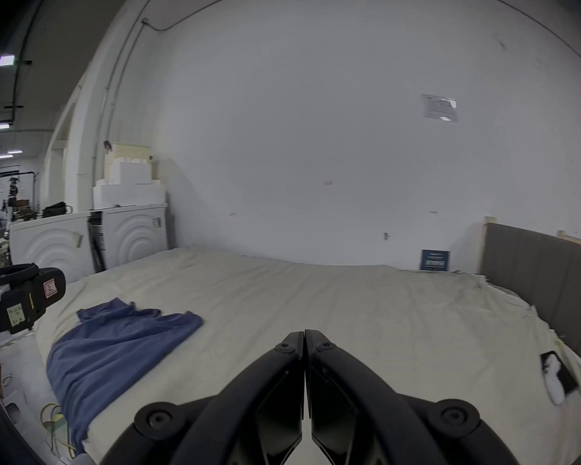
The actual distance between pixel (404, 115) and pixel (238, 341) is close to 129.5 centimeters.
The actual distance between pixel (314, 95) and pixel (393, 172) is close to 66.2 centimeters.
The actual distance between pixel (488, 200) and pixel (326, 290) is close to 107.6 centimeters.
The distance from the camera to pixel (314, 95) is 108.9 centimeters.
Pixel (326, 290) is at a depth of 76.8 centimeters.
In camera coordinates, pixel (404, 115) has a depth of 93.7 centimeters.
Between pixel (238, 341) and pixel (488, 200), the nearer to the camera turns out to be pixel (238, 341).
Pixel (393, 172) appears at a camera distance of 101.1 centimeters.
